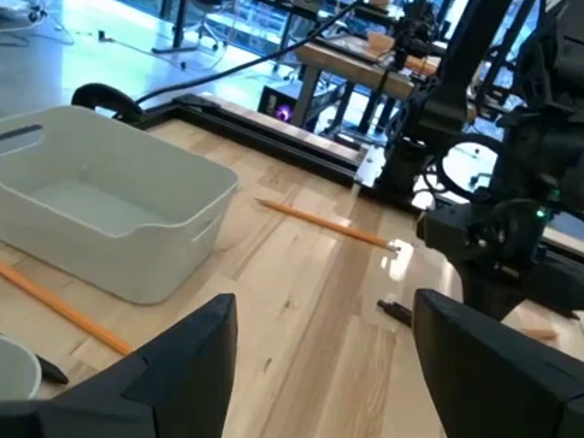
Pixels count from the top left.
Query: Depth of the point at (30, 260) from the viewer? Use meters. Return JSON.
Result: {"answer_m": 0.36}
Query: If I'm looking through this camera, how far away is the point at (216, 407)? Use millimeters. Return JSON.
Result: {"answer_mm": 84}
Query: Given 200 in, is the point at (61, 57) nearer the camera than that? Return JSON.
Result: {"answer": true}
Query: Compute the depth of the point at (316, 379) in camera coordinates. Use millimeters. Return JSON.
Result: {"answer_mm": 346}
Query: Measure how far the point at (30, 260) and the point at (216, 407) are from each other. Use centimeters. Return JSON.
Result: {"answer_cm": 34}
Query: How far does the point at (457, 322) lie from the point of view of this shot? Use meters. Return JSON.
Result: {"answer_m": 0.09}
